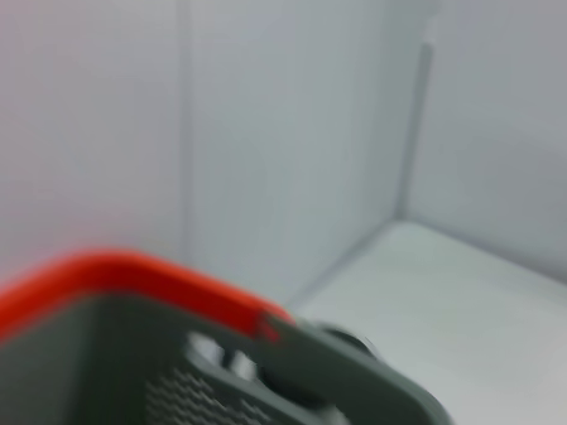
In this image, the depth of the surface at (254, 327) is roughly 460 mm.
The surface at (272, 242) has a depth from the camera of 689 mm.
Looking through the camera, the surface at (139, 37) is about 464 mm away.
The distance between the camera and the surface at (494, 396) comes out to 692 mm.
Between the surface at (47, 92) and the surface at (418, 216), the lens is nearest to the surface at (47, 92).
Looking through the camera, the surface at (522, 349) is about 753 mm away.
